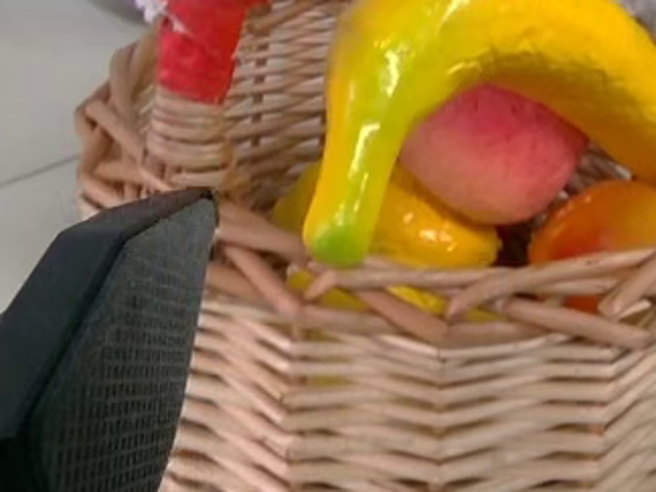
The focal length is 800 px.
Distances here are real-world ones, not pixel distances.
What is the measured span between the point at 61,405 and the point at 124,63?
167 millimetres

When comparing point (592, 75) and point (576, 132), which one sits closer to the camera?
point (592, 75)

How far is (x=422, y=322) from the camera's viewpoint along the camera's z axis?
0.509 feet

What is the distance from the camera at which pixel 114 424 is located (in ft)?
0.247

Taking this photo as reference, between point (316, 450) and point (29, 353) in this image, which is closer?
point (29, 353)

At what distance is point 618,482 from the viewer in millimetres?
183

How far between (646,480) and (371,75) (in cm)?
12.3

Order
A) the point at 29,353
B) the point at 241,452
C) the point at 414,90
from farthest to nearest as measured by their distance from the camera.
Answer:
the point at 241,452 > the point at 414,90 > the point at 29,353

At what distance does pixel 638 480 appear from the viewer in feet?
0.627

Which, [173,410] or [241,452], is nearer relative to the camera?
[173,410]

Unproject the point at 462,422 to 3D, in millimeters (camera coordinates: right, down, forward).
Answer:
(28, 36, 167)

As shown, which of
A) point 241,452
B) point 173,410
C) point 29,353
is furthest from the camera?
point 241,452

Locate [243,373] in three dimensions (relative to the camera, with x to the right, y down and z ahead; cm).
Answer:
(-1.7, 2.7, 17.6)

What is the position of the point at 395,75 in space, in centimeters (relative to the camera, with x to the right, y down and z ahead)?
(1.3, -3.3, 15.3)

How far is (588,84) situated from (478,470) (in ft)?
0.300

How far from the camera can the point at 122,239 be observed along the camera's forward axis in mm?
79

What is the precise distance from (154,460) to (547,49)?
126 millimetres

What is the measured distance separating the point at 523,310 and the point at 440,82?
4.9 centimetres

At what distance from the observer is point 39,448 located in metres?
0.063

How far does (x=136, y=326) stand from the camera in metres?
0.080

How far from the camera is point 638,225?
202 mm

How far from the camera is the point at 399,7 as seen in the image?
0.158 metres
